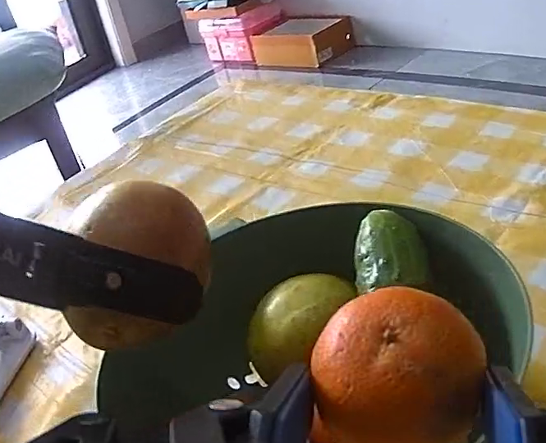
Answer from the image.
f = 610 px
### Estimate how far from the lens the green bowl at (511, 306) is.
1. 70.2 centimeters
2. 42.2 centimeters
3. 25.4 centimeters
3. 25.4 centimeters

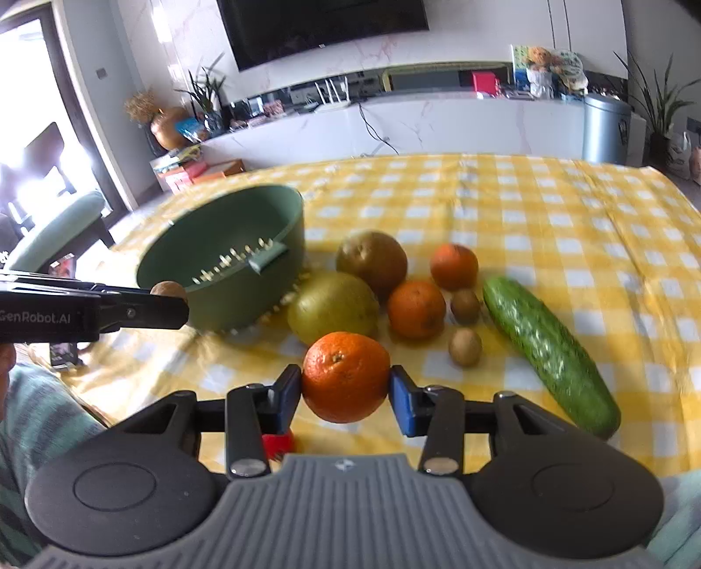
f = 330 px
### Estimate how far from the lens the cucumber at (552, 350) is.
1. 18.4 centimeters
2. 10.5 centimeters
1. 18.4 centimeters

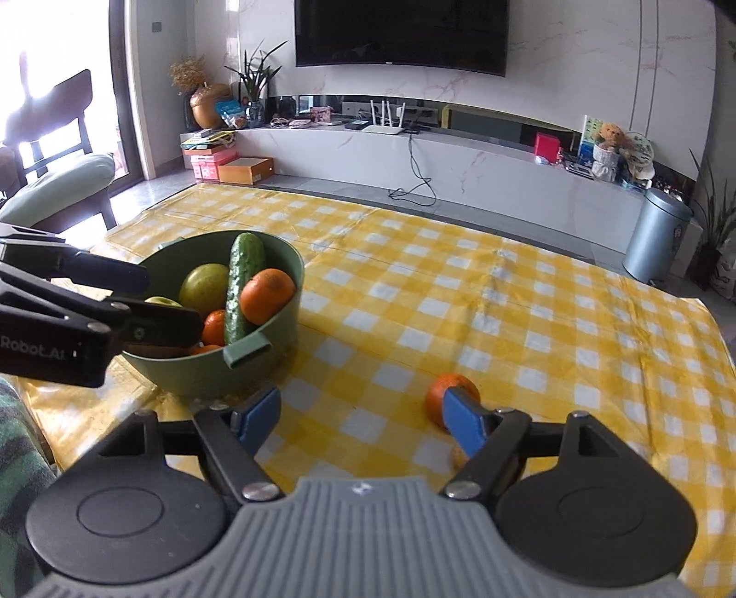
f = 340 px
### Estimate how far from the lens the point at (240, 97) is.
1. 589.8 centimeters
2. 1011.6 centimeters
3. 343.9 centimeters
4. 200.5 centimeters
4. 200.5 centimeters

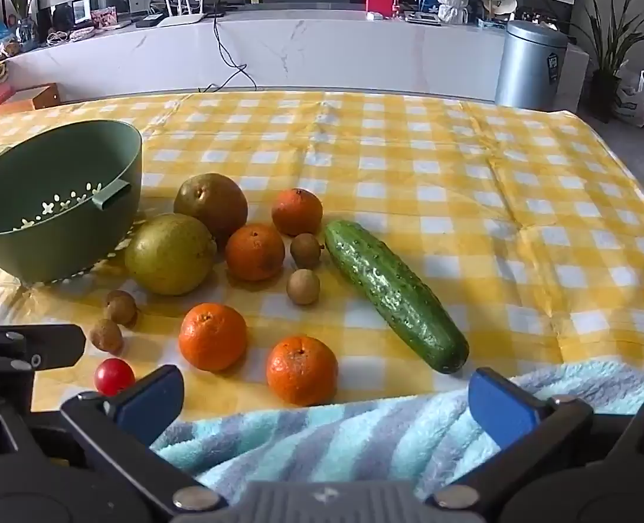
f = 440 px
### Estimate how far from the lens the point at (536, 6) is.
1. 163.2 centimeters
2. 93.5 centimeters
1. 163.2 centimeters

